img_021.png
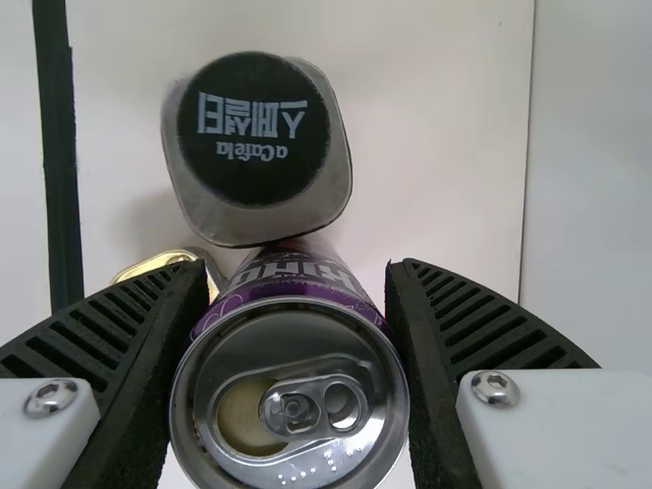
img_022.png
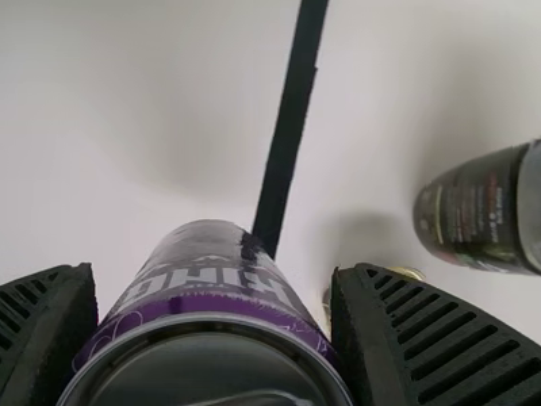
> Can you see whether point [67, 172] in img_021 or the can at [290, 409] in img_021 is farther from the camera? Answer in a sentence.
Point [67, 172] in img_021 is deeper.
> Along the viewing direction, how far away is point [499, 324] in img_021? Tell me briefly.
84 millimeters from the camera.
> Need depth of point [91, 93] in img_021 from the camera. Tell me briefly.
Around 244 millimeters.
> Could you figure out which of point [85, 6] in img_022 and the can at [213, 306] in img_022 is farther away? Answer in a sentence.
I think point [85, 6] in img_022.
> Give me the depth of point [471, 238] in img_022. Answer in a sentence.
That's 289 millimeters.
